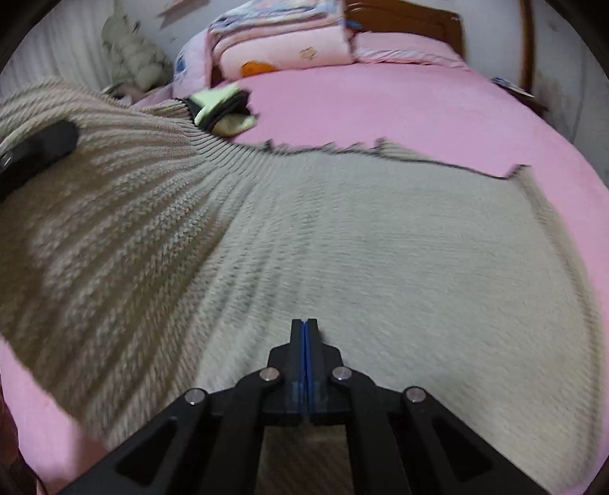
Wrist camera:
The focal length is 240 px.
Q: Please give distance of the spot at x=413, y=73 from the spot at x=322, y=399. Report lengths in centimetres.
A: That's roughly 101.2 centimetres.
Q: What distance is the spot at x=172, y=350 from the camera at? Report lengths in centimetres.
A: About 9.4 centimetres from the camera.
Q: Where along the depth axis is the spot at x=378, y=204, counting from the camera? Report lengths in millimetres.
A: The spot at x=378, y=204 sits about 172 millimetres away.
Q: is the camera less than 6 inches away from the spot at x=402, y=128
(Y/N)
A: N
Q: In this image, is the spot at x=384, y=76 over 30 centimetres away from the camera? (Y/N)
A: Y
